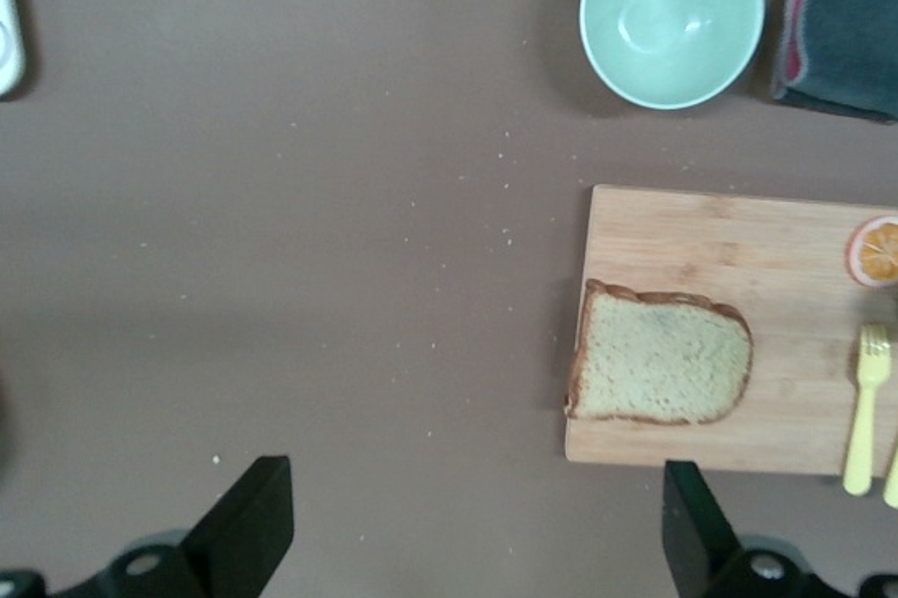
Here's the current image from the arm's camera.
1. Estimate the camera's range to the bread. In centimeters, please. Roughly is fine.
50cm
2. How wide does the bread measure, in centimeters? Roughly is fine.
14cm
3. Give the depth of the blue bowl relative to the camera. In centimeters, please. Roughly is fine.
44cm
